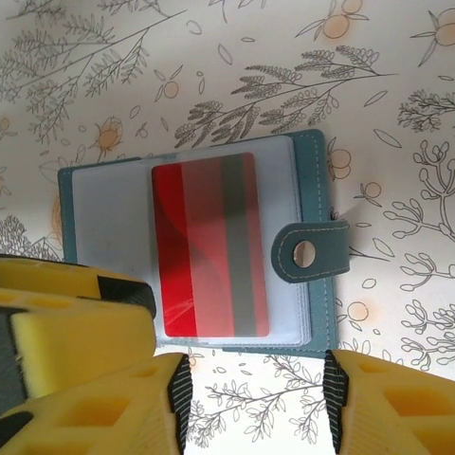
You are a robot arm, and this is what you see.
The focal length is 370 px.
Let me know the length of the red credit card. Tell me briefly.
Maybe 8.7 cm.
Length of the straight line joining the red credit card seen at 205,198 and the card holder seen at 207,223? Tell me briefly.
roughly 1.2 cm
